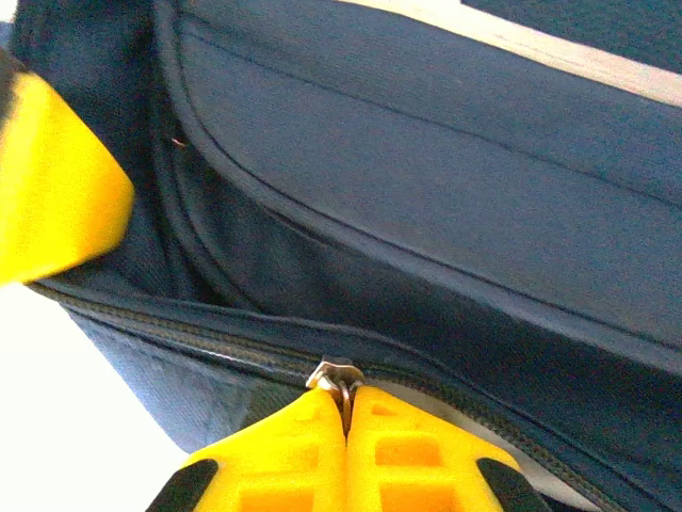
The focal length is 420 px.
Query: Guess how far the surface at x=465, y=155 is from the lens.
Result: Depth: 10.1 centimeters.
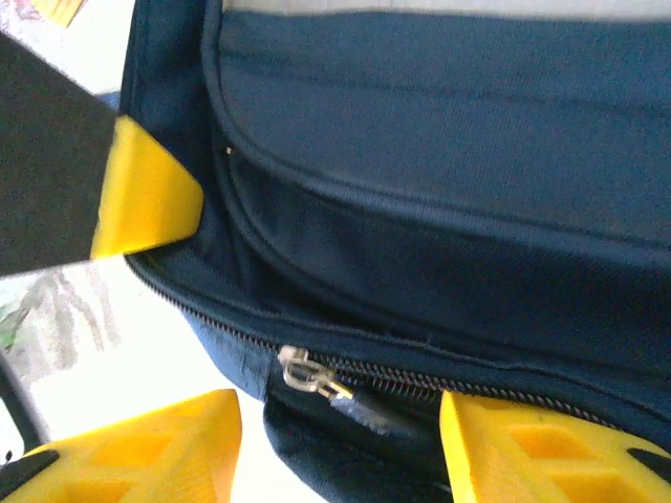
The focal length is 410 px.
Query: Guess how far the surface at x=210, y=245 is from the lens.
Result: Depth: 12.4 centimeters.
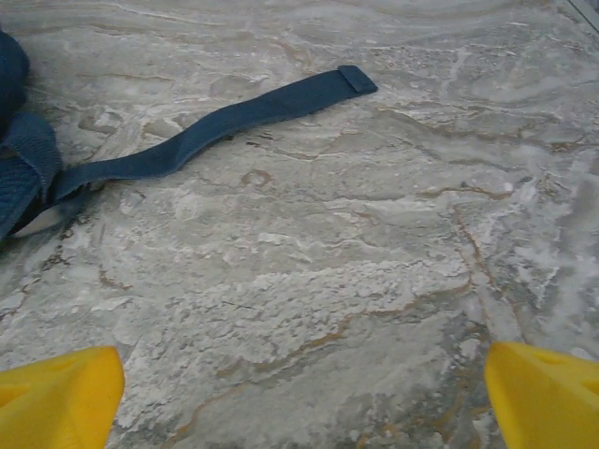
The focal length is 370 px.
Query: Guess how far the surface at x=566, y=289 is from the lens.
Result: Depth: 14.7 centimeters.
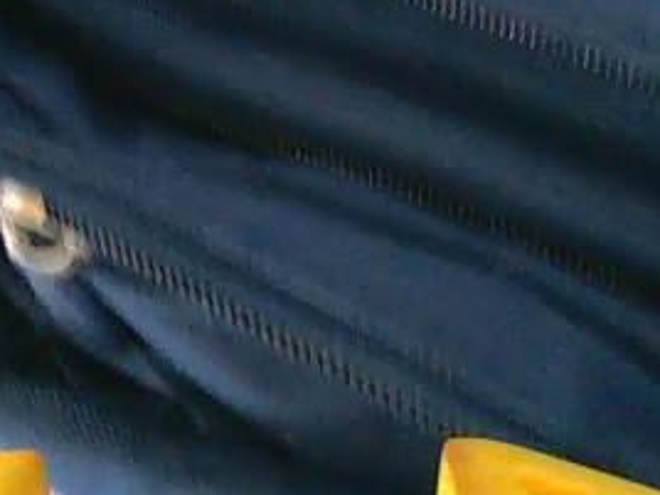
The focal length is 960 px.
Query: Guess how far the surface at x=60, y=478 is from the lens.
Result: Depth: 13.7 centimeters.
